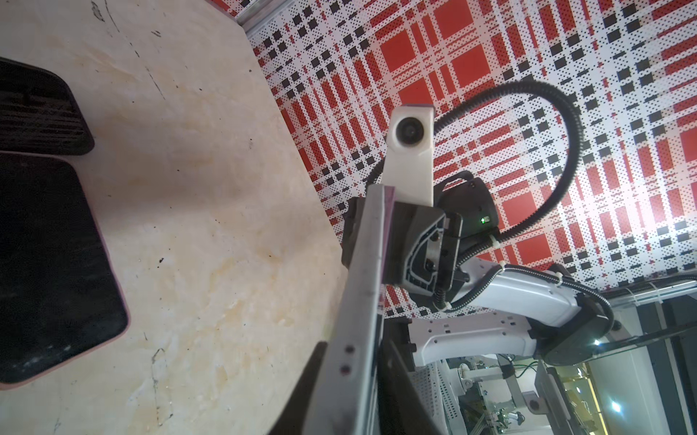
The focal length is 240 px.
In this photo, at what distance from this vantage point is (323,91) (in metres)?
0.68

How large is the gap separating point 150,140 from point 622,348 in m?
0.94

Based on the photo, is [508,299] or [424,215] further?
[508,299]

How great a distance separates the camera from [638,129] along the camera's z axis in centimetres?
55.1

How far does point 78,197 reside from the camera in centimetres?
20.6

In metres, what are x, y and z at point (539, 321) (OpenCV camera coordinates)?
(0.291, 0.156, 0.384)

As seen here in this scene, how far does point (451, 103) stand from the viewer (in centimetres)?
61.7

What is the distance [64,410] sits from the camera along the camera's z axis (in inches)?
6.62

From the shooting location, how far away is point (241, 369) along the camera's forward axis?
0.968 ft

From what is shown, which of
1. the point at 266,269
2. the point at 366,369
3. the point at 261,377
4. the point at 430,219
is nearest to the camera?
the point at 366,369

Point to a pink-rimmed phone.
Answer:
(49, 264)

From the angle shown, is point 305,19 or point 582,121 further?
point 305,19

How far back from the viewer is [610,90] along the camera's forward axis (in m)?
0.55

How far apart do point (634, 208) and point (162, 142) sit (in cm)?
95.9

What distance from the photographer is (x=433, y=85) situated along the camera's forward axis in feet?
2.02

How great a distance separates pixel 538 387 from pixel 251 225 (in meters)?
0.85

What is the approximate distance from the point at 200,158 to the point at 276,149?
8.64 inches

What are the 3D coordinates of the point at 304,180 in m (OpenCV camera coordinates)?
(-0.127, -0.084, 0.630)
